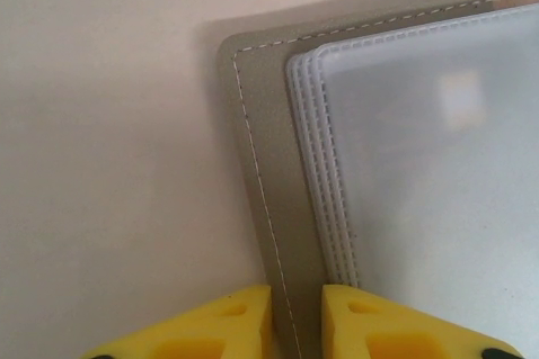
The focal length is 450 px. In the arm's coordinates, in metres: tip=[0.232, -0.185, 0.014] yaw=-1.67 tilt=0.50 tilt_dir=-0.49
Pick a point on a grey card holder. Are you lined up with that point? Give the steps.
Grey card holder: pixel (268, 153)
Where the gripper would land: (297, 306)
Error right in the picture ~ -0.006 m
Error up in the picture ~ 0.033 m
Picture right, in the arm's axes = (cos(yaw), sin(yaw)) = (cos(-1.67), sin(-1.67)) = (-0.099, -0.995)
Picture up, in the arm's axes = (-sin(yaw), cos(yaw)) = (0.995, -0.099)
Move = error right * picture right + error up * picture up = -0.006 * (-0.099, -0.995) + 0.033 * (0.995, -0.099) = (0.033, 0.003) m
Target = tip + move = (0.232, -0.185) + (0.033, 0.003) = (0.265, -0.182) m
Length of the move = sqrt(0.033**2 + 0.003**2) = 0.033 m
Lined up (within 0.02 m)? 0.033 >= 0.02, so no
